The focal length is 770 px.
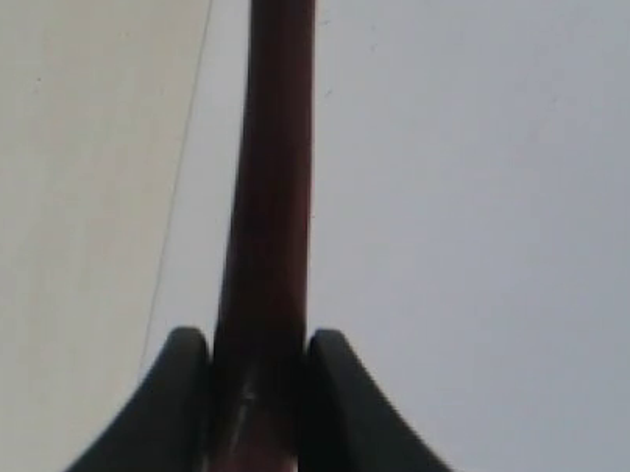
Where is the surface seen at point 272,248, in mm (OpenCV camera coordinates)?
(-6, 2, 107)

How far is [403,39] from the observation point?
1.595ft

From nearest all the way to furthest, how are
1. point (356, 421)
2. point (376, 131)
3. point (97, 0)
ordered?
1. point (356, 421)
2. point (97, 0)
3. point (376, 131)

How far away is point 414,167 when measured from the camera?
521 mm

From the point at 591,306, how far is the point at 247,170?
44.6cm

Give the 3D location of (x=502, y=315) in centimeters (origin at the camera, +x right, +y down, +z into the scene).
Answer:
(12.7, 5.4, 54.1)

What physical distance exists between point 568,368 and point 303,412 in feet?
1.53

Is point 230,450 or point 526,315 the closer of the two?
point 230,450

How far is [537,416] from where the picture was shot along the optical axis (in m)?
0.56

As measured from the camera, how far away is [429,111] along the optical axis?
50.0cm

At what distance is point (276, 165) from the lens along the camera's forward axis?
0.352 feet

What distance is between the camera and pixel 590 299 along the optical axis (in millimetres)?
510

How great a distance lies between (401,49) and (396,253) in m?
0.15

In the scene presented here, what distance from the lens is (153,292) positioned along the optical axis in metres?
0.70

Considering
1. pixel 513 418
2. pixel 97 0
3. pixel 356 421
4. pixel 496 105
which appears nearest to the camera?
pixel 356 421

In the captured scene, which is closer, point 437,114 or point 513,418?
point 437,114

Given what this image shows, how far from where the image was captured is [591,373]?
53.1 centimetres

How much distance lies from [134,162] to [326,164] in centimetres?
14.0

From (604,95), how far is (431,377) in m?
0.24

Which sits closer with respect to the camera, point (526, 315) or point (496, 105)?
point (496, 105)

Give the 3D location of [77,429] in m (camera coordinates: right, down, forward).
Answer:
(-0.216, 0.175, 0.699)

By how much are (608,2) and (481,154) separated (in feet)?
0.38

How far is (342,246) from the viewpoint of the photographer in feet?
1.89
